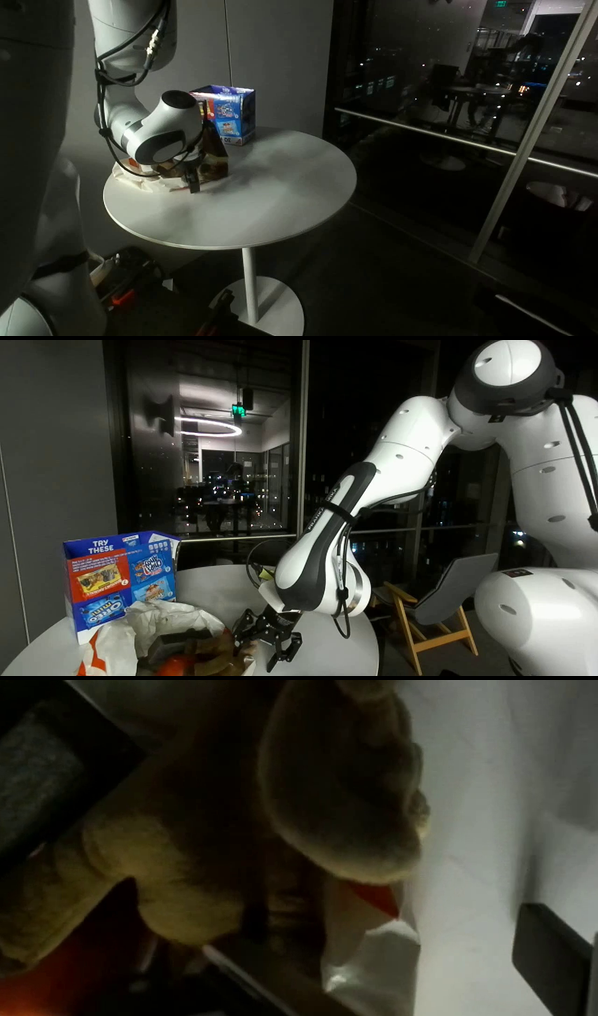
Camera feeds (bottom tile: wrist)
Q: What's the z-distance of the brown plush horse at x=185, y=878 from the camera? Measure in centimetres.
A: about 14 centimetres
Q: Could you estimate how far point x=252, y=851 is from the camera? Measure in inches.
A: about 6 inches
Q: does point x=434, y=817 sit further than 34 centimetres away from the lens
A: nope
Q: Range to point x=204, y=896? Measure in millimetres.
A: about 144 millimetres
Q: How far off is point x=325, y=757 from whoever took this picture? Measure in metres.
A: about 0.12 metres
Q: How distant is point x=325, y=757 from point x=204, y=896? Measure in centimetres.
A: about 5 centimetres
